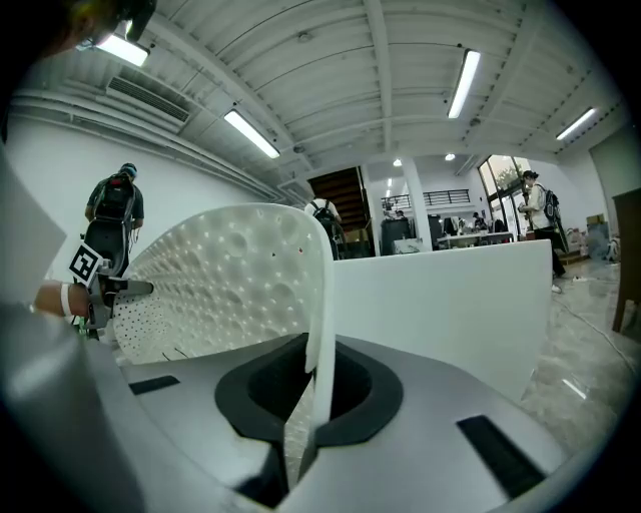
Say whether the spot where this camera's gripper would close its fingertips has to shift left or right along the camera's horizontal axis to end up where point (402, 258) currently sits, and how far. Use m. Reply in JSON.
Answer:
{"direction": "right", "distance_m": 0.153}

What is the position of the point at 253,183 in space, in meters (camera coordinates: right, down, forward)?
(-1.440, -1.639, 3.028)

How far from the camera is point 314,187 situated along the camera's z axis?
12.305 ft

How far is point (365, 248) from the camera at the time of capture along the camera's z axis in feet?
8.156

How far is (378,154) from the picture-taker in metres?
2.570

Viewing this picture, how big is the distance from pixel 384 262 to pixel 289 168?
369.2 centimetres

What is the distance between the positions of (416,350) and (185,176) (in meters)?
3.340

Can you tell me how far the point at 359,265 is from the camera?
0.273 metres

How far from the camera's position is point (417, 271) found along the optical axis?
23.7 centimetres

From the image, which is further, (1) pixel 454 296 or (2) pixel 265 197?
(2) pixel 265 197

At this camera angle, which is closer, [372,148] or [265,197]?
[372,148]

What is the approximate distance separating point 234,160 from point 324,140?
1.836 m

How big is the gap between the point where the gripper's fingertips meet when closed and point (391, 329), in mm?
219

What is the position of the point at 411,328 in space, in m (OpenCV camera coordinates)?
(0.170, 0.130, 0.239)

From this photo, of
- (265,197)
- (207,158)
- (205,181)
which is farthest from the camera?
(265,197)

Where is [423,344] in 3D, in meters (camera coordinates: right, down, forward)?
(0.197, 0.163, 0.229)

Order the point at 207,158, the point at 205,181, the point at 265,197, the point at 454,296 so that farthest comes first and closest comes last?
the point at 265,197
the point at 205,181
the point at 207,158
the point at 454,296

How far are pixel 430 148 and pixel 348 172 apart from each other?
191.0 centimetres

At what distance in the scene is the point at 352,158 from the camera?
9.099ft

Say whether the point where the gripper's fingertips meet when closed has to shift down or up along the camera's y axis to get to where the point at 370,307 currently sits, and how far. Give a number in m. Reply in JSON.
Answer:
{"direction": "down", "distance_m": 0.039}

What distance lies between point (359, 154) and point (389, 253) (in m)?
2.113

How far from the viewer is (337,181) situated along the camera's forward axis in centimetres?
354.0

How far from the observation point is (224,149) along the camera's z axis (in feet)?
7.163

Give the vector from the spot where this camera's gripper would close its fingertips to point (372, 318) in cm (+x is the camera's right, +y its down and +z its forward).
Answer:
(10.7, 6.1, 15.8)

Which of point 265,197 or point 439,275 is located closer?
point 439,275

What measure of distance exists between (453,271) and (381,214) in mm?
3417

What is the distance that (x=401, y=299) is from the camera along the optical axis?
24.7cm
